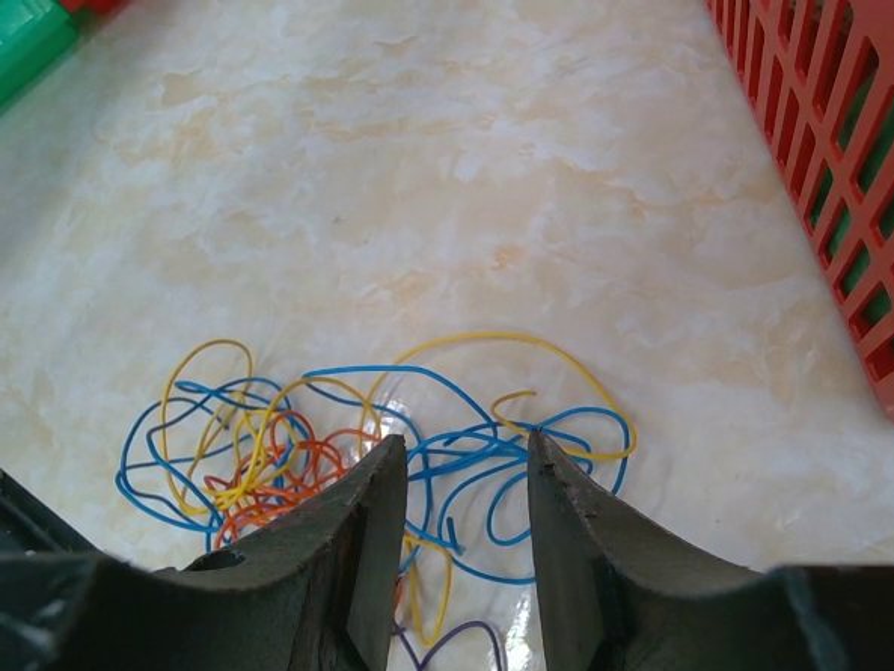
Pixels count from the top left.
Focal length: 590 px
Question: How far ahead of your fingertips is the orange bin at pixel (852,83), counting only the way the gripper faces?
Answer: 7.0 cm.

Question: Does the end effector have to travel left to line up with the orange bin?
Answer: No.

